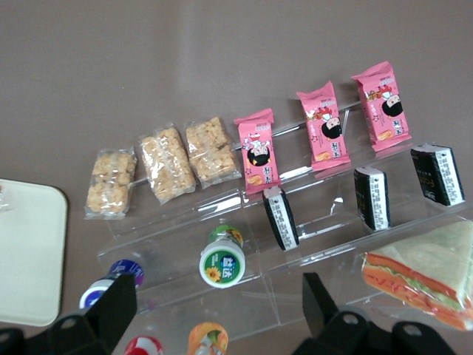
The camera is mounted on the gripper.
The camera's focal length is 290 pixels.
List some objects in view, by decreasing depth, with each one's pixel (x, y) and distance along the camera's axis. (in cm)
white plastic tray: [32, 233]; 50.9 cm
pink snack packet: [261, 173]; 43.0 cm
pink snack packet: [327, 143]; 42.1 cm
pink snack packet: [378, 91]; 40.9 cm
wrapped sandwich: [431, 272]; 28.4 cm

